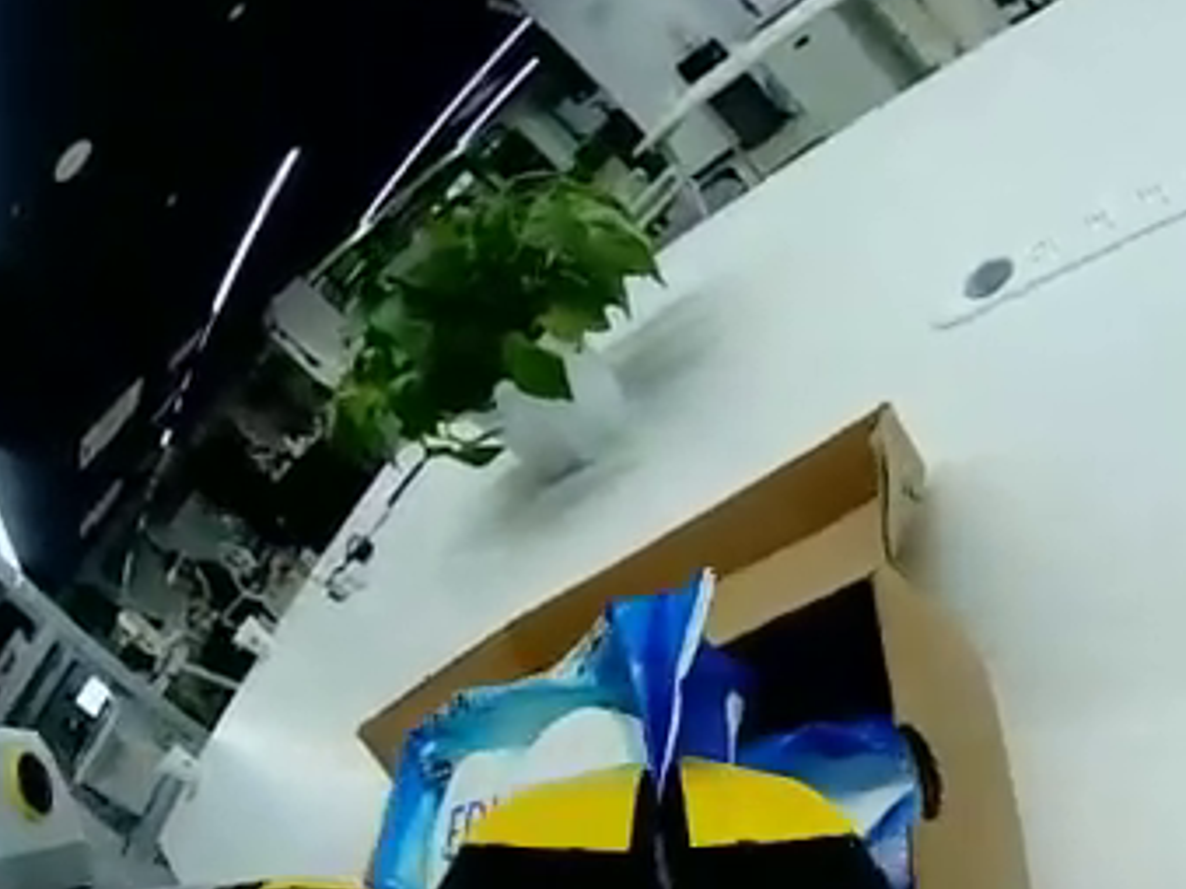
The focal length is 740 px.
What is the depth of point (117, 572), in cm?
490.4
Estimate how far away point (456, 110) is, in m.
5.569
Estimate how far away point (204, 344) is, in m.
5.418
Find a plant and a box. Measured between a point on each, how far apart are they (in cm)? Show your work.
Plant: at (509, 271), depth ≈ 65.9 cm
Box: at (837, 638), depth ≈ 24.4 cm
Difference across the image ≈ 30.1 cm
Depth difference = 65.9 − 24.4 = 41.5 cm
Straight-line distance = √(difference across the image² + depth difference²) = √(30.1² + 41.5²) = 51.3 cm
